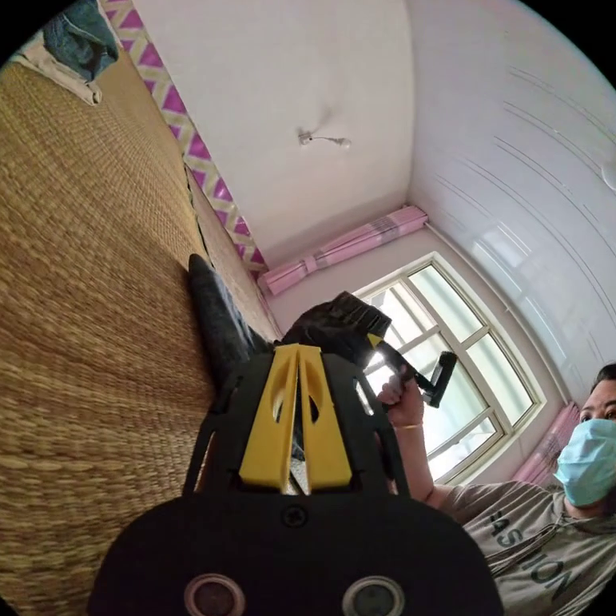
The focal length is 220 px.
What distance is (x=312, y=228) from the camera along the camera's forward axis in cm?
311.6

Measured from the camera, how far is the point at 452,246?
3.019m

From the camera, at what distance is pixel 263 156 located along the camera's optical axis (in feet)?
6.722

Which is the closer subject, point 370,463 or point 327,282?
point 370,463

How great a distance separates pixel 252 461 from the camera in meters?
0.059

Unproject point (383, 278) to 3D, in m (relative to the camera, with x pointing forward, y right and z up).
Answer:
(3.108, 1.059, 0.437)

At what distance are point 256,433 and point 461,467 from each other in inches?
128.90

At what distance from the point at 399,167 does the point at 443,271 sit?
1660 mm

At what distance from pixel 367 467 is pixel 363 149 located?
124.44 inches

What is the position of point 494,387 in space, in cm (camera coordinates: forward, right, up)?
(216.7, 239.6, -90.7)

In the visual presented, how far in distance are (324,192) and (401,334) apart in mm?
2094

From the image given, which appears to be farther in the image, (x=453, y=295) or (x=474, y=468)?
(x=453, y=295)

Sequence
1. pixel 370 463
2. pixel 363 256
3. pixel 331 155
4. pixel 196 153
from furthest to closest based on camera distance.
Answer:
pixel 363 256
pixel 331 155
pixel 196 153
pixel 370 463

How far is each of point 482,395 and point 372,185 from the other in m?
3.124

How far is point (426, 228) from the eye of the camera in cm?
337.9

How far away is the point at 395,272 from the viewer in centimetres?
312.8

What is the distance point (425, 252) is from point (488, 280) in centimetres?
102.5

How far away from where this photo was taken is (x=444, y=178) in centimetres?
244.4

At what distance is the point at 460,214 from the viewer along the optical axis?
2565 mm

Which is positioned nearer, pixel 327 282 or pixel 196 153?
pixel 196 153

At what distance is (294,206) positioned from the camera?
8.879 ft

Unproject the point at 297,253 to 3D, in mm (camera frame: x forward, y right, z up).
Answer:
(3341, -150, 814)

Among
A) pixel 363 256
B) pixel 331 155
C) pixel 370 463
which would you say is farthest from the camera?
pixel 363 256
